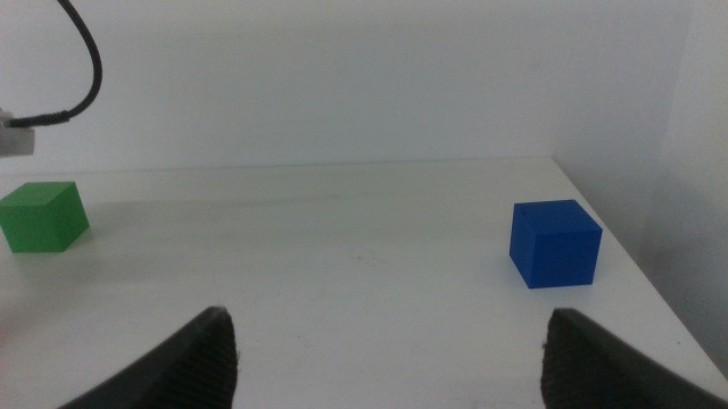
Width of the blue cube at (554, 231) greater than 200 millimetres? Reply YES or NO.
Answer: NO
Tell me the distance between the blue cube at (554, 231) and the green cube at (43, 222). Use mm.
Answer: 445
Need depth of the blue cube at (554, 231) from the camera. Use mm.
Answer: 376
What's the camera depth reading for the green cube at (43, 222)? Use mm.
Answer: 478
